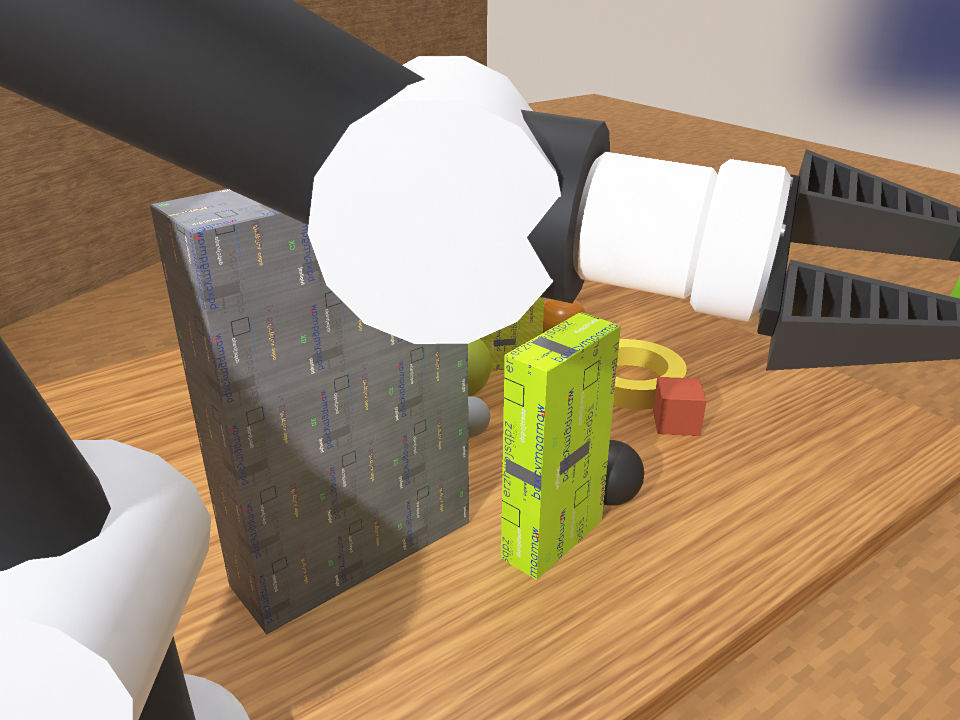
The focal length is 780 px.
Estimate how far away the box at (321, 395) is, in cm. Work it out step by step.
Real span: about 19.6 cm
Edge pixels: (195, 422), (467, 365)
Span in the image = sqrt((467 - 195)^2 + (422 - 365)^2) = 278 px
Distance from the camera = focal length * real span / span in the image = 780 * 19.6 / 278 = 55.0 cm
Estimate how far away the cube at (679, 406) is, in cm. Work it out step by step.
Real span: about 5.6 cm
Edge pixels: (678, 434), (681, 378)
Span in the image = sqrt((681 - 678)^2 + (434 - 378)^2) = 56 px
Distance from the camera = focal length * real span / span in the image = 780 * 5.6 / 56 = 78.0 cm
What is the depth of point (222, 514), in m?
0.55
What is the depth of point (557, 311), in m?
0.92
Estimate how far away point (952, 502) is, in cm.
194.4
